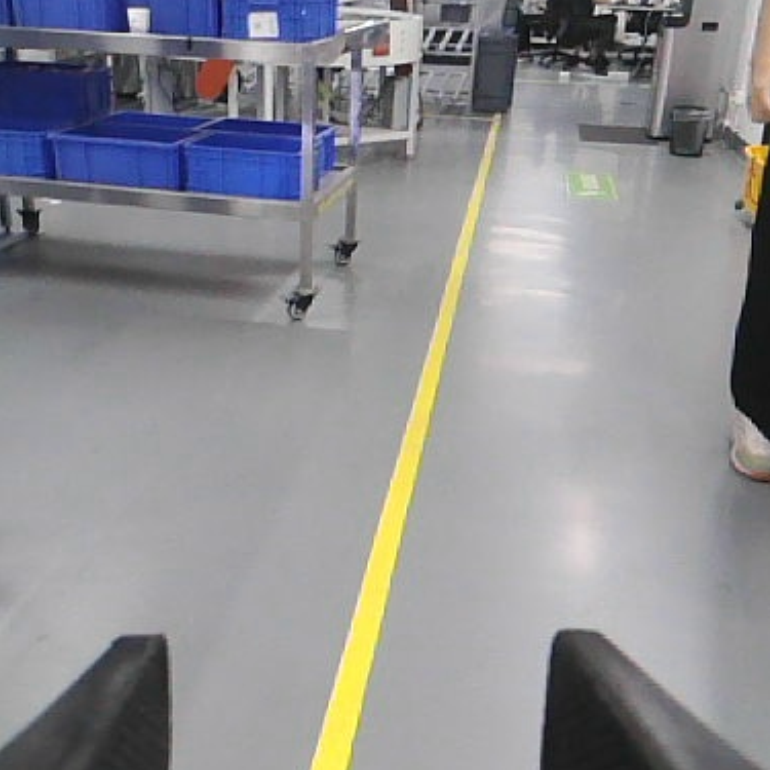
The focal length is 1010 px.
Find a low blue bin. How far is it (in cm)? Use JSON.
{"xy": [122, 148], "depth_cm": 344.7}
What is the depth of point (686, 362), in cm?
325.7
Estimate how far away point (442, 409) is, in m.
2.845
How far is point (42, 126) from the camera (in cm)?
374.0
